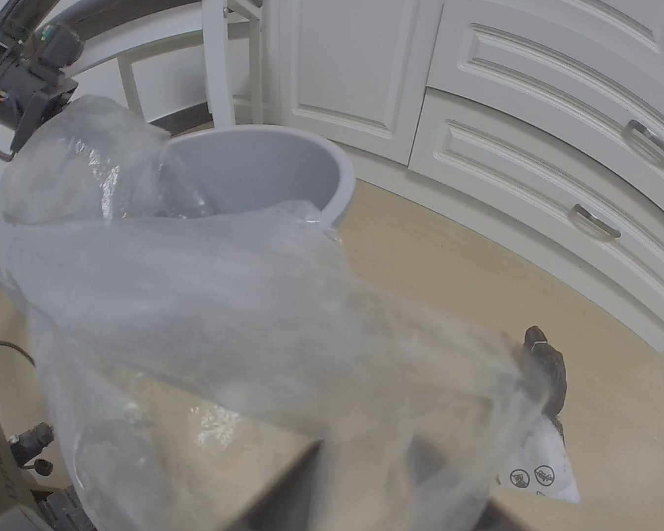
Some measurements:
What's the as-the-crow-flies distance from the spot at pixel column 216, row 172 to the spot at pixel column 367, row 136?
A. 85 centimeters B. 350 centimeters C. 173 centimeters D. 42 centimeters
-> D
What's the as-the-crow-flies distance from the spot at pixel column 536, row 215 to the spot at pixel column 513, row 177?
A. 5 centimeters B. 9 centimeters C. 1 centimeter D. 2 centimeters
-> B
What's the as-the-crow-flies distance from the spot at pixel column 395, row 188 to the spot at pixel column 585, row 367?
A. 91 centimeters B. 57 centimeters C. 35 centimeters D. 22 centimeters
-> B
